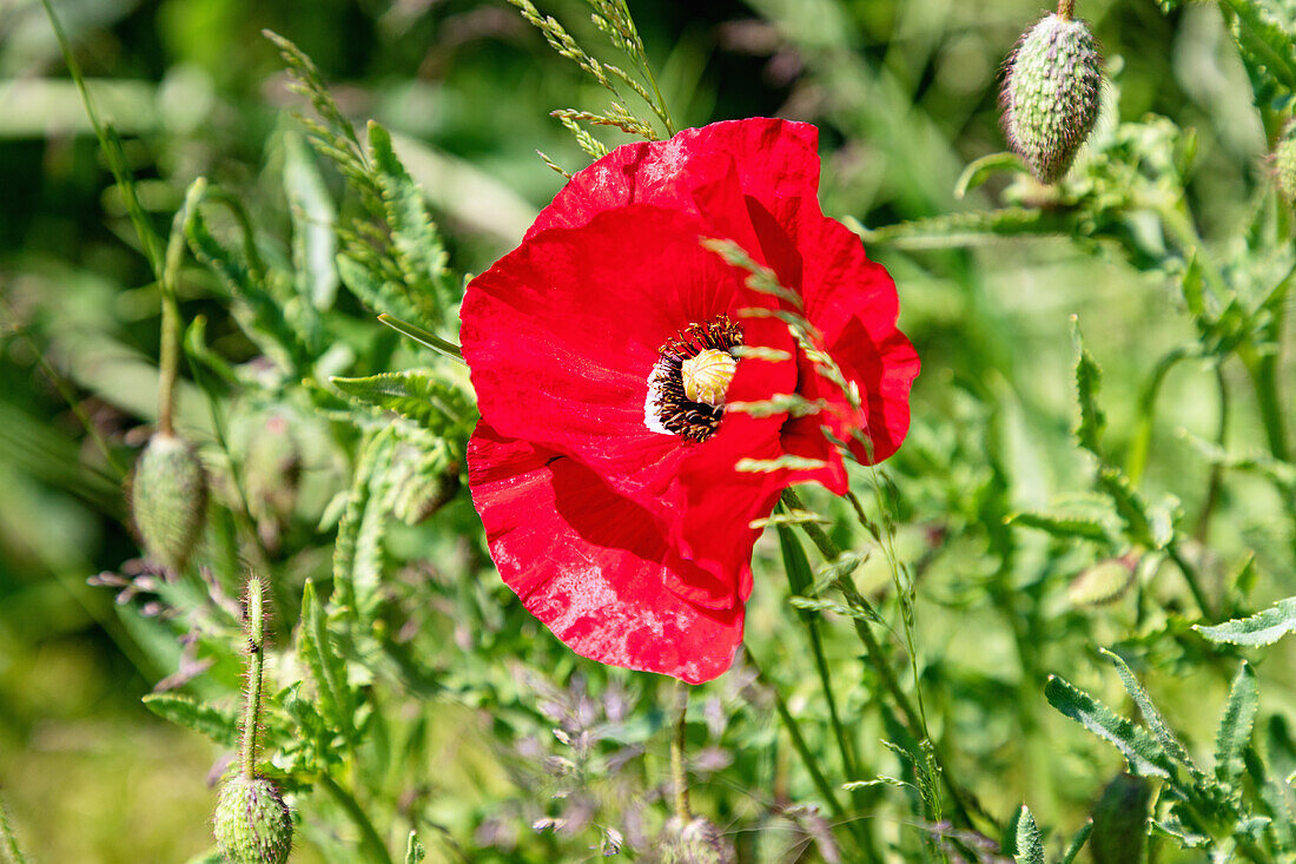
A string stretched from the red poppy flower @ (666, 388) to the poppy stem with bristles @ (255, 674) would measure 66 millimetres.
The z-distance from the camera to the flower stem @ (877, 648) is 220 millimetres.
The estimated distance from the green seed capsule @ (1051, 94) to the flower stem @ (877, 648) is 79 millimetres.
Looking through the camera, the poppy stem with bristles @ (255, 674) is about 207 millimetres away.
